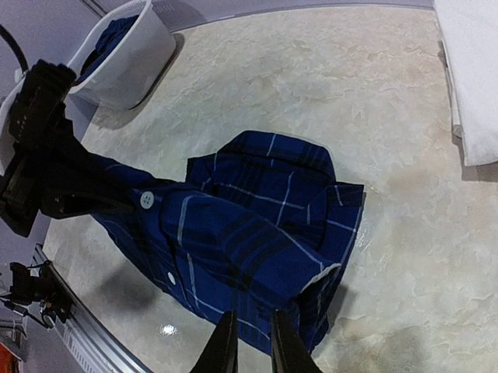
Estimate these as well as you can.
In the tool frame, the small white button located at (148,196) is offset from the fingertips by seven centimetres left, zero centimetres up and ten centimetres forward.
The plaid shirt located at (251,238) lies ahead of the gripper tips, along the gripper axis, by seven centimetres.
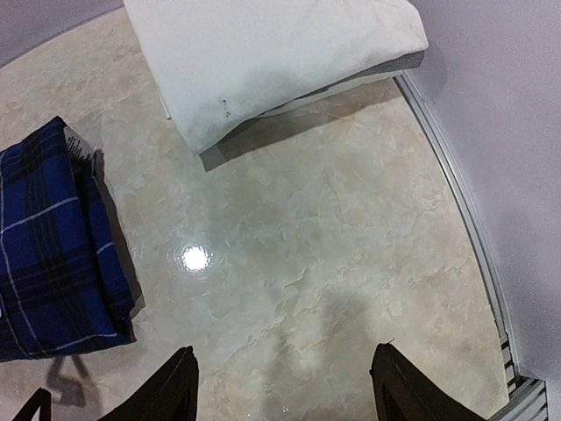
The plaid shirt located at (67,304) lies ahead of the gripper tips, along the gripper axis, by nine centimetres.
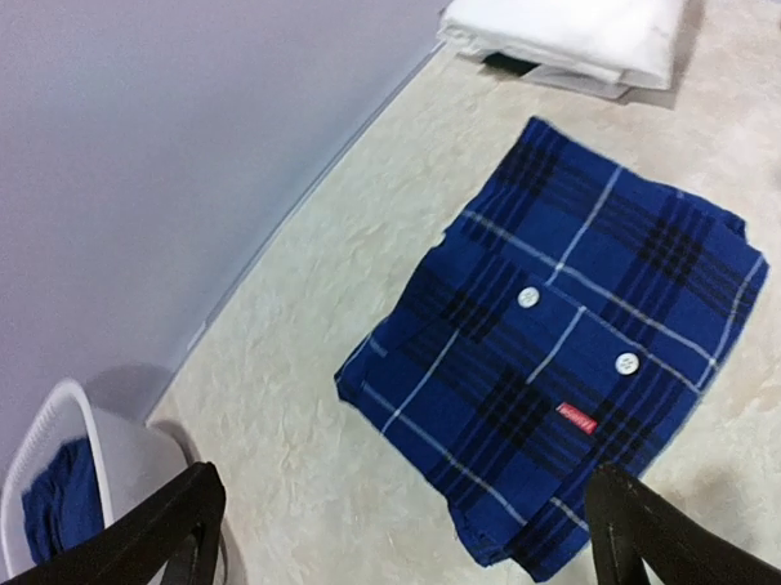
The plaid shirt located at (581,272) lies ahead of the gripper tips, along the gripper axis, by eighteen centimetres.
